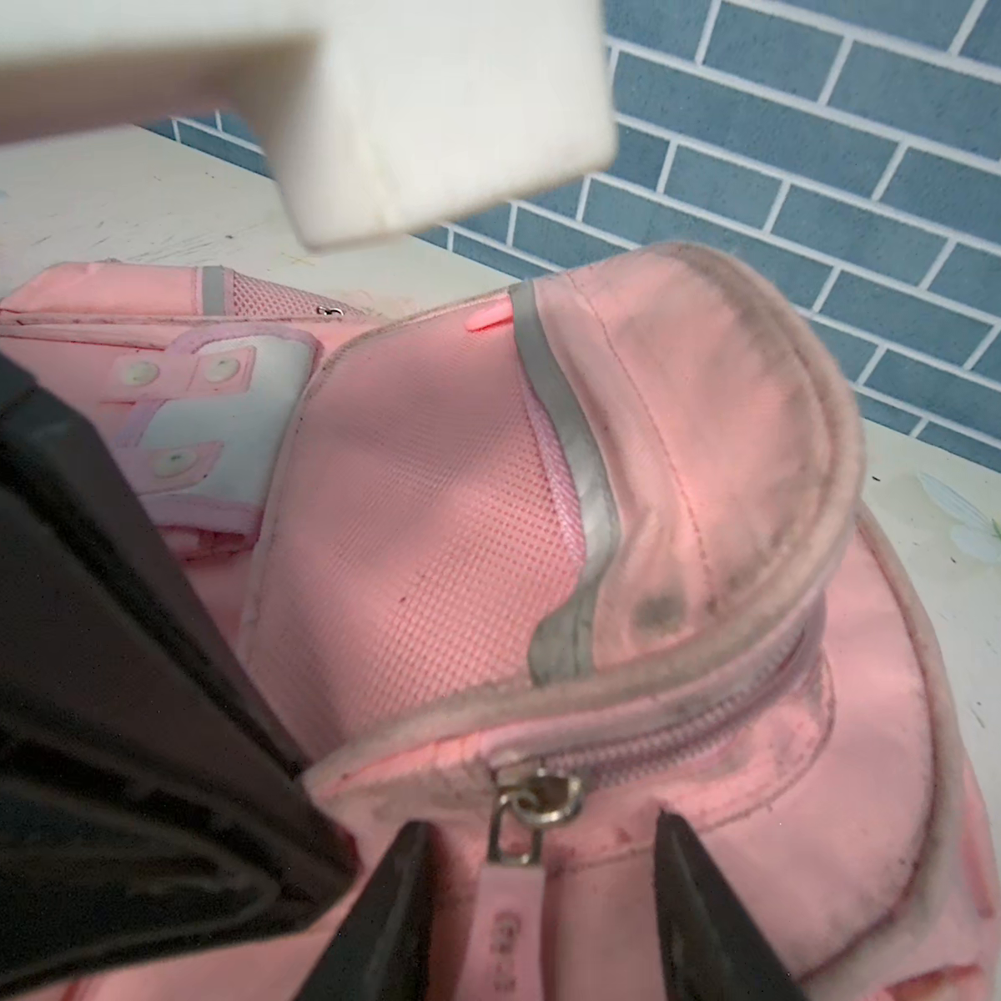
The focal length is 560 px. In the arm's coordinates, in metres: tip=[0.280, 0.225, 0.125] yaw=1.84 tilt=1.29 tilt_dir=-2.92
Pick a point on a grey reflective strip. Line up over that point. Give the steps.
Grey reflective strip: pixel (586, 481)
Where the gripper would land: (461, 991)
Gap right in the image ≈ 0.007 m
Gap up in the image ≈ 0.055 m
Image right, in the arm's axes = (cos(yaw), sin(yaw)) = (cos(1.84), sin(1.84)) = (-0.266, 0.964)
Image up, in the arm's axes = (-sin(yaw), cos(yaw)) = (-0.964, -0.266)
Move = gap right · image right + gap up · image up = 0.007 · (-0.266, 0.964) + 0.055 · (-0.964, -0.266) = (-0.055, -0.008) m
Goal = tip + move = (0.280, 0.225) + (-0.055, -0.008) = (0.225, 0.217) m
Length of the move = √((-0.055)² + (-0.008)²) = 0.056 m
Already lined up (within 0.02 m)? 0.056 ≥ 0.02, so no
